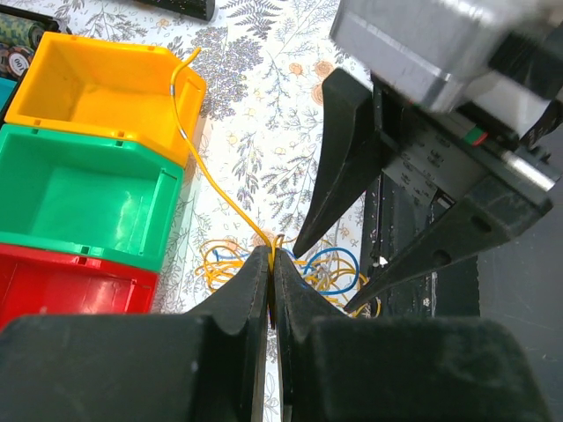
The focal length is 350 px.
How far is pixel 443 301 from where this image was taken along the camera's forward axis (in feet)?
1.302

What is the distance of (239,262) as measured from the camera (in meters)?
0.398

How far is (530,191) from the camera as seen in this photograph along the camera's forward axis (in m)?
0.115

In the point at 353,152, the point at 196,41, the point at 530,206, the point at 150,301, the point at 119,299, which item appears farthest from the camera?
the point at 196,41

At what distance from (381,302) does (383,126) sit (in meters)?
0.274

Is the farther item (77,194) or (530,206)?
(77,194)

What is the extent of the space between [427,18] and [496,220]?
72mm

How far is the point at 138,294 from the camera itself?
0.340 m

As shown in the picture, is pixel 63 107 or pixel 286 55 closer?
pixel 63 107

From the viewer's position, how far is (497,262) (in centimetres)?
41.5

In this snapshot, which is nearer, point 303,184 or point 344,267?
point 344,267

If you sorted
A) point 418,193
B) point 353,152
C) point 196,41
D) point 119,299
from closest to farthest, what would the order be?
point 353,152
point 418,193
point 119,299
point 196,41

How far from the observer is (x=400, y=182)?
0.705 feet

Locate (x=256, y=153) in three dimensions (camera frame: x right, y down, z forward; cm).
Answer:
(-3.1, -7.3, 44.0)

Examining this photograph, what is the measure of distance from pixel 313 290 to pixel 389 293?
33.4cm

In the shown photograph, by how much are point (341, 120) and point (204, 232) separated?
0.934 feet

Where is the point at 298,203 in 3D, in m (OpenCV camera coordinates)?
(0.020, -0.010, 0.423)

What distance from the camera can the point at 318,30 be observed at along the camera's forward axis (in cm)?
50.4

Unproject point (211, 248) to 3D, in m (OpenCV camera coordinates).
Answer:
(-0.081, 0.044, 0.400)

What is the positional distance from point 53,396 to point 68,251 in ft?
1.096

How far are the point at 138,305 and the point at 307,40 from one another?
1.361ft

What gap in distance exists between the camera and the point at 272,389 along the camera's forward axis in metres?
0.358

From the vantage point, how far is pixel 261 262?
12.0cm
